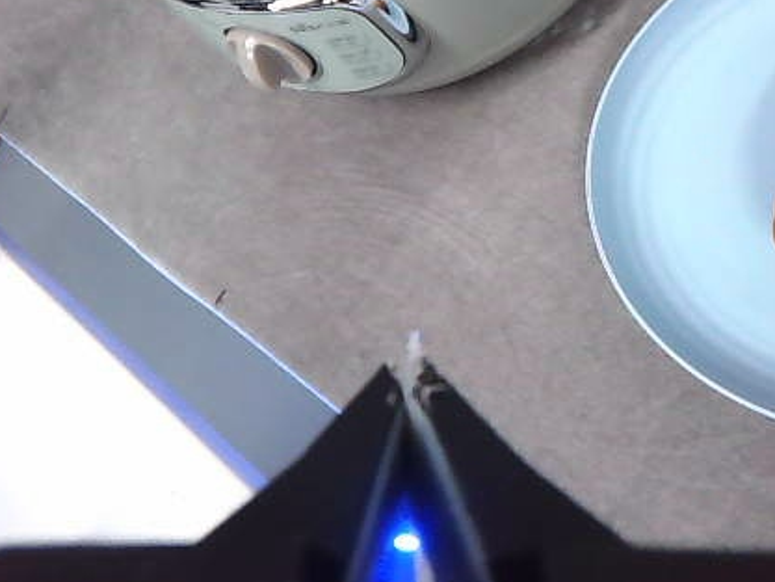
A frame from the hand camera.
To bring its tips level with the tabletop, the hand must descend 23.0 centimetres.
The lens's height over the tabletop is 35.4 centimetres.
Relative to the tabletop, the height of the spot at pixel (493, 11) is 6.0 centimetres.
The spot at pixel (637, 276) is 1.5 centimetres above the tabletop.
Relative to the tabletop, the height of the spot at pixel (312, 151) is 0.0 centimetres.
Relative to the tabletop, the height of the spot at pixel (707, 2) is 1.9 centimetres.
